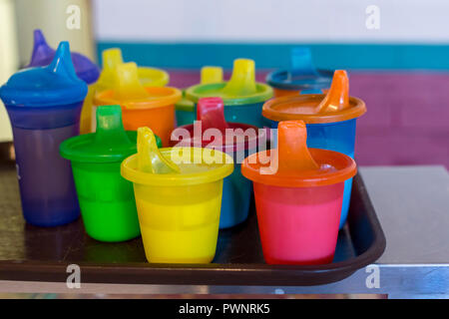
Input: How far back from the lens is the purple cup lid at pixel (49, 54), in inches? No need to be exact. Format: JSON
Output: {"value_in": 30}
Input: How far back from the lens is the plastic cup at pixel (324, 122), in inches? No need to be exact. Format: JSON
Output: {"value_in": 25}
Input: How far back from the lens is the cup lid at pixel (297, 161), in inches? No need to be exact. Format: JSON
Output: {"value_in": 23}
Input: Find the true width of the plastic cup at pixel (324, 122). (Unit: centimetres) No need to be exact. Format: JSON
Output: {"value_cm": 7}
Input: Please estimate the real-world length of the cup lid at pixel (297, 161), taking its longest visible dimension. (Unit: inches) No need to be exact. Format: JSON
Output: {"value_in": 3}
